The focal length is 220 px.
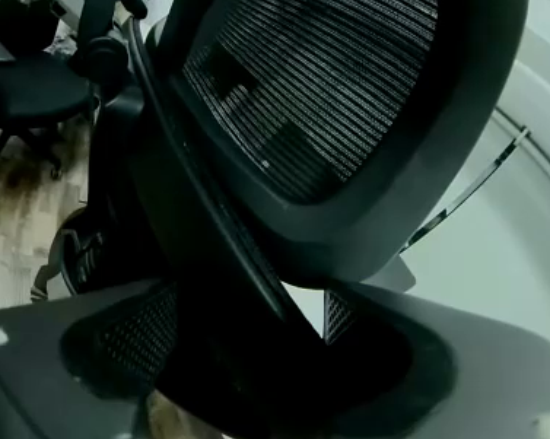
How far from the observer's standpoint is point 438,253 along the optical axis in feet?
2.633

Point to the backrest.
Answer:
(327,56)

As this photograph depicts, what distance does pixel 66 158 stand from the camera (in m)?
0.878

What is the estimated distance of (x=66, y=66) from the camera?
0.637 meters

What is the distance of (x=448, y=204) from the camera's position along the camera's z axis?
2.599ft

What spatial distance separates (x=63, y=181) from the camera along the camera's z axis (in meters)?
0.828

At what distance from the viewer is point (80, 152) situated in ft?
3.212
